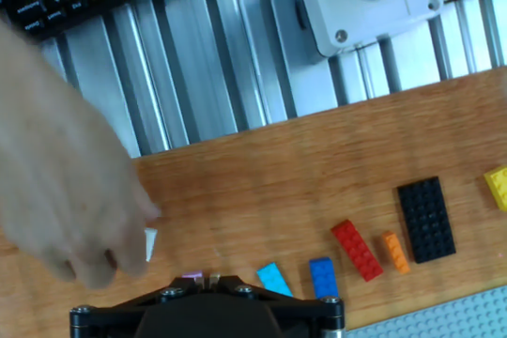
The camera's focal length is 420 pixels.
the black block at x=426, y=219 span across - 3.2 cm
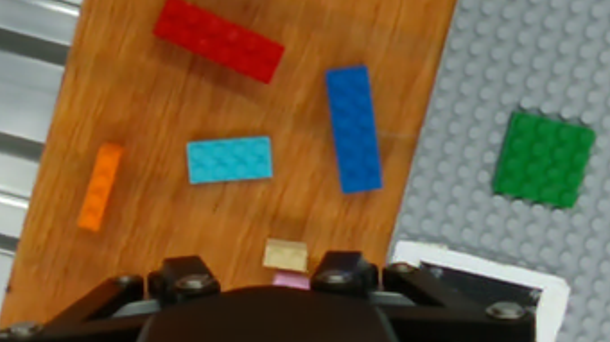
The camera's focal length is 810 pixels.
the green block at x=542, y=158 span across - 3.3 cm
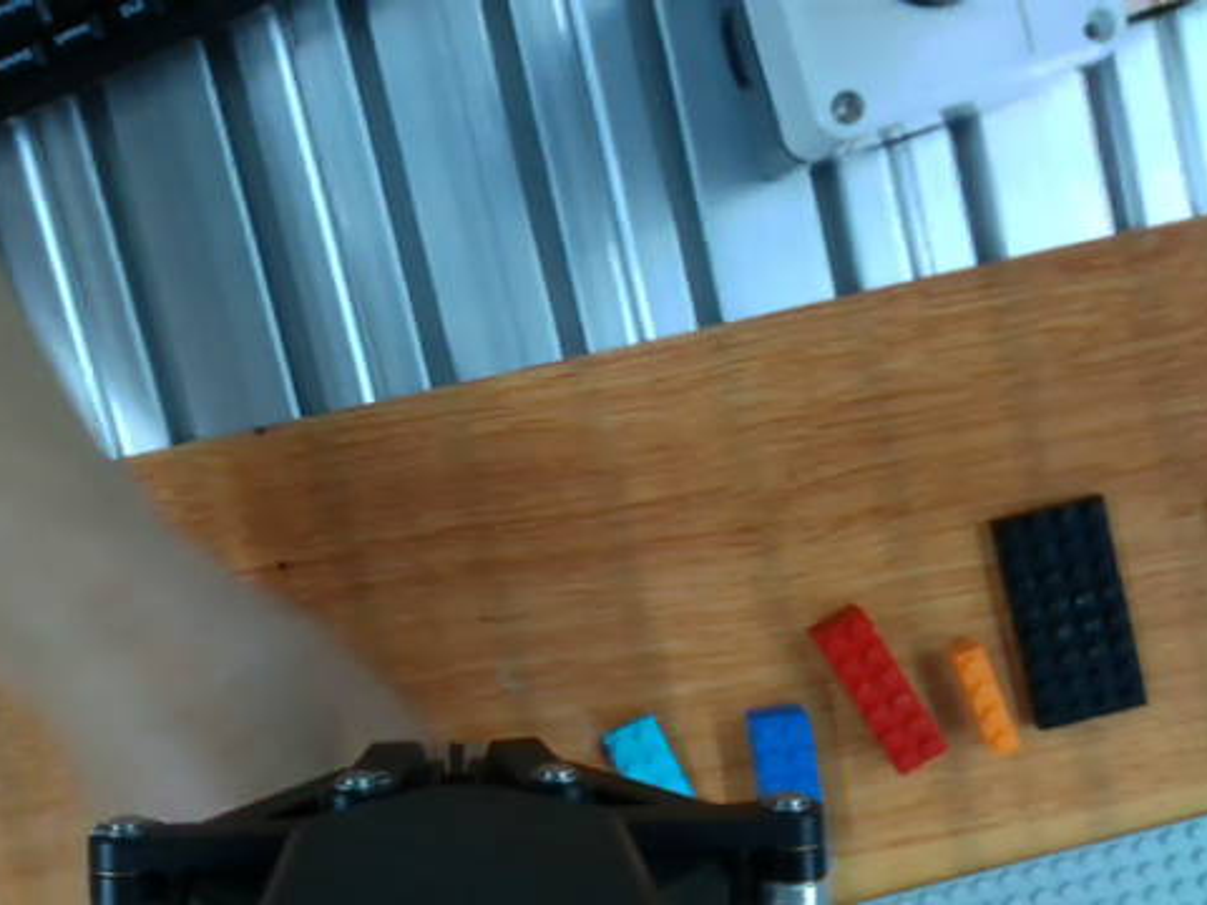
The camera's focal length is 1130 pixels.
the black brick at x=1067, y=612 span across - 3.3 cm
